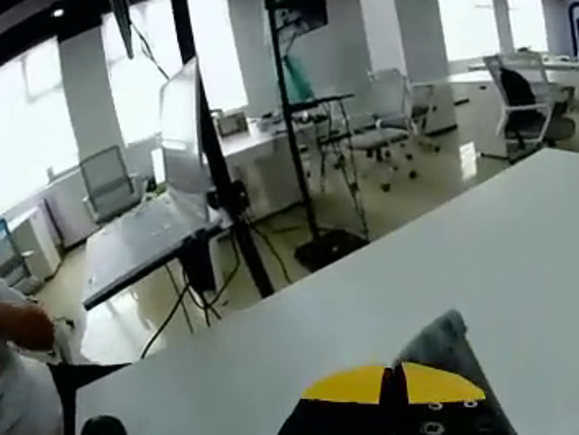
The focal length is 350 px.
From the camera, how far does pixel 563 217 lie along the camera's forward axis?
44.9 cm

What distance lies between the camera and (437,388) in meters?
0.083

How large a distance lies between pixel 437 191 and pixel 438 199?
0.151 meters

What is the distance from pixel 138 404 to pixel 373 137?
281.5 cm

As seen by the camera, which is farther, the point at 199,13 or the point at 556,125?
the point at 199,13

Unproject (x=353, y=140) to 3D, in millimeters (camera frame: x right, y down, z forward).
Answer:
(534, -662, 2872)

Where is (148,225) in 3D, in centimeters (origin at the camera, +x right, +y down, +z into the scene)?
(-27.6, 1.6, 63.1)

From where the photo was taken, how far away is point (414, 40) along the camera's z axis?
3586 mm

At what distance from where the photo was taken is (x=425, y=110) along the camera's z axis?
3424 mm

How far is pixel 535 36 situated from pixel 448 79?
3089 millimetres

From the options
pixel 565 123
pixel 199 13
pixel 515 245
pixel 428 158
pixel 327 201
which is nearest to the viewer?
pixel 515 245

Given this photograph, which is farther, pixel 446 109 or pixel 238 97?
pixel 238 97

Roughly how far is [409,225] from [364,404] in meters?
0.558

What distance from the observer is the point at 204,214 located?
0.527 meters

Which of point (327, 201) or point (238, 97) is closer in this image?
point (327, 201)

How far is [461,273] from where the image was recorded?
428 millimetres

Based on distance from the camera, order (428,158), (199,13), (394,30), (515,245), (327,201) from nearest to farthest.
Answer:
(515,245) < (327,201) < (428,158) < (394,30) < (199,13)

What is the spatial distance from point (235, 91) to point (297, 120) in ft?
7.822

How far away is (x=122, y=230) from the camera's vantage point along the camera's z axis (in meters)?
0.668

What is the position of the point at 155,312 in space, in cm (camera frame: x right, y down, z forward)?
(-91.6, 60.6, 210.3)

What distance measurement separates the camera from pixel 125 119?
12.621ft

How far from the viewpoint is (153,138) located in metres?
4.050

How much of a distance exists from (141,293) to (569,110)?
11.645 ft
